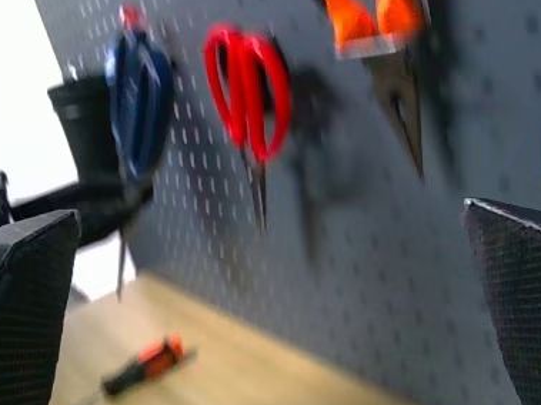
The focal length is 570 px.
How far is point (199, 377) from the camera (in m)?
0.534
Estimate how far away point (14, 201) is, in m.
0.327
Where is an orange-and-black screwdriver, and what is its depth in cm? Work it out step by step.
Location: (140, 364)
Endpoints: (104, 392), (182, 344)
Apparent span = sqrt((182 - 104)**2 + (392 - 344)**2) = 92 px
Real span ~ 8.9 cm
Depth = focal length * real span / apparent span = 570 * 8.9 / 92 = 55.1 cm
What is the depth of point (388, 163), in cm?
32.2
